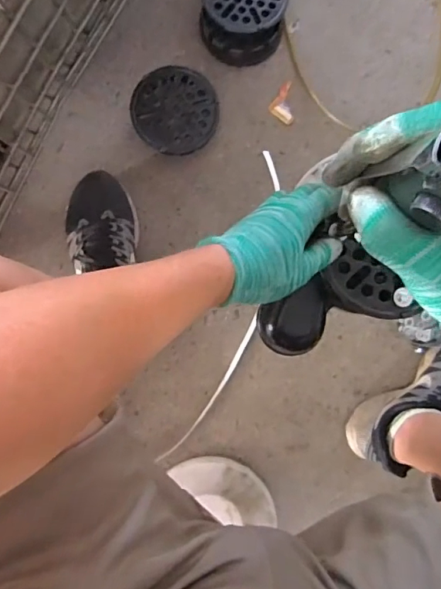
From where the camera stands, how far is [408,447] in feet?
2.02

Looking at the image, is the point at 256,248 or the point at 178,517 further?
the point at 178,517

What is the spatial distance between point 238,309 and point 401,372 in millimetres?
287

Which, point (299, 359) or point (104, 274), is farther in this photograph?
point (299, 359)

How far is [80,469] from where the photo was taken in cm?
33.7

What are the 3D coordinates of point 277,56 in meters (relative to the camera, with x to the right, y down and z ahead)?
(0.095, -0.397, 0.716)

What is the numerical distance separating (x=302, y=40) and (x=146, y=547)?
0.72 meters

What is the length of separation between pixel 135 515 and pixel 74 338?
0.20 m

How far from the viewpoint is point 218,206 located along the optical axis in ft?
2.37

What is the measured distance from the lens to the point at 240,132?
718 millimetres

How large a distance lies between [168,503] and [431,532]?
0.752 ft

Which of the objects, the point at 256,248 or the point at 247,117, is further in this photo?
the point at 247,117

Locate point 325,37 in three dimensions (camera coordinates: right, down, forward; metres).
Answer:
(0.175, -0.425, 0.705)

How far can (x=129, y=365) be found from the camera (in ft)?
0.86

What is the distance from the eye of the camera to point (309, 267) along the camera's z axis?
1.250 ft

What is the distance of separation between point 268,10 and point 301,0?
0.317 feet

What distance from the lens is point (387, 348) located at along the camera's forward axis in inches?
28.84

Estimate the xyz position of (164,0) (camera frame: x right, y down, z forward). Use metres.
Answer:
(-0.093, -0.487, 0.710)

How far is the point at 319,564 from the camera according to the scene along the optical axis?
1.361 feet

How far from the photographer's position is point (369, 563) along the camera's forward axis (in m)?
0.41

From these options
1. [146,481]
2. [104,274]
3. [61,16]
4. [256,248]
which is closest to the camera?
[104,274]

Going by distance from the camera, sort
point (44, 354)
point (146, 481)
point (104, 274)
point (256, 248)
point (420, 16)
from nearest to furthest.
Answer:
1. point (44, 354)
2. point (104, 274)
3. point (256, 248)
4. point (146, 481)
5. point (420, 16)

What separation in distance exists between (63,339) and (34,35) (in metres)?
0.38
